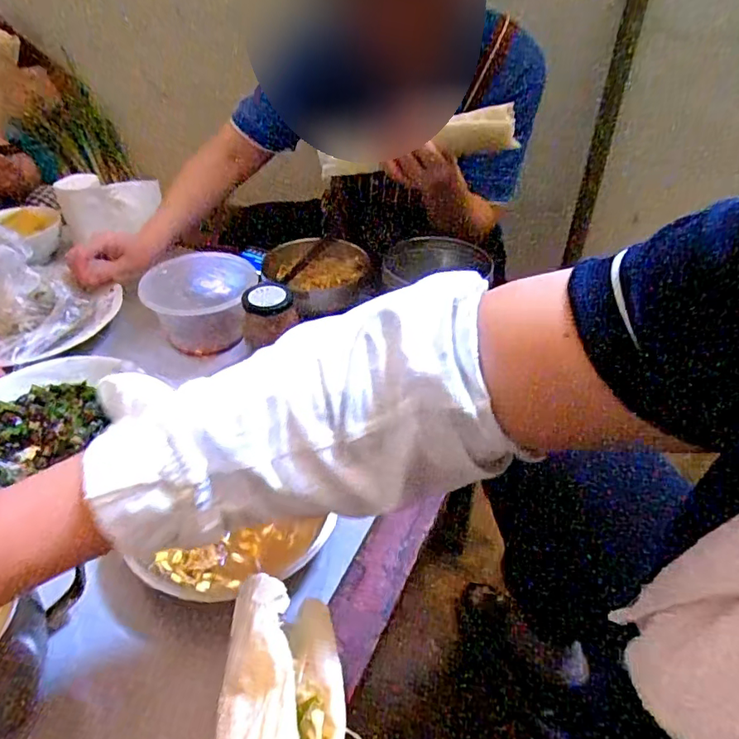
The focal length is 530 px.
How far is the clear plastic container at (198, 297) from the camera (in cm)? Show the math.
Edges: (139, 281), (259, 281)
Real size ~ 15.4 cm
Size in the image = 259 - 139 = 120 px
Depth = focal length * real size / size in the image = 530 * 15.4 / 120 = 68.0 cm
